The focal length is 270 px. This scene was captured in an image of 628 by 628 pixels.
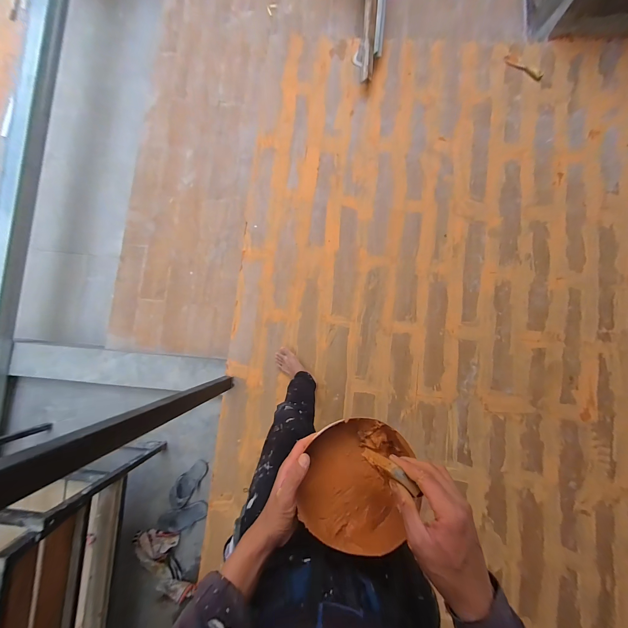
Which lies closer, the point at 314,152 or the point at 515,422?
the point at 515,422

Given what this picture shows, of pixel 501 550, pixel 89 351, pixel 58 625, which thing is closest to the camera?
pixel 58 625

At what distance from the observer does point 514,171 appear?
125.3cm

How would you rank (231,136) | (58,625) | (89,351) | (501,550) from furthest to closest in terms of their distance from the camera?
(231,136)
(89,351)
(501,550)
(58,625)

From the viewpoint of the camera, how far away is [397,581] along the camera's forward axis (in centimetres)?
43.0

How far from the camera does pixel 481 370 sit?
1228mm

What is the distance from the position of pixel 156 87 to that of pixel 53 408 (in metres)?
2.009

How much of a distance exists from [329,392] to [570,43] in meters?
2.074

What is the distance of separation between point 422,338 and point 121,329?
160.2 cm

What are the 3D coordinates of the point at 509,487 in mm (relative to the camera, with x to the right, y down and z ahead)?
(874, 776, 1201)

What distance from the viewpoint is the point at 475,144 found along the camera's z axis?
4.423ft

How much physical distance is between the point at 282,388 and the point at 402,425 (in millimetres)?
576

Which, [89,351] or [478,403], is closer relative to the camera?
[478,403]

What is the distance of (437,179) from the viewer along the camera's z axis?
135.4cm

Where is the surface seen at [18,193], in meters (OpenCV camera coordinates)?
(-1.597, -0.652, 1.457)

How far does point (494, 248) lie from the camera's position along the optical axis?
126.8cm

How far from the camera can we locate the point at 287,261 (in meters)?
1.343

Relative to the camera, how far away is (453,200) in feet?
4.345

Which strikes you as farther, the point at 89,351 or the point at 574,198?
the point at 89,351

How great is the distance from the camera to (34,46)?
4.856ft

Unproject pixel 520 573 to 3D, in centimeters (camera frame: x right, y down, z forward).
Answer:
(89.5, 112.6, 116.7)

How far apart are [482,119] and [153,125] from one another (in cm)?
187.3

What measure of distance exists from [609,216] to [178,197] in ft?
7.338
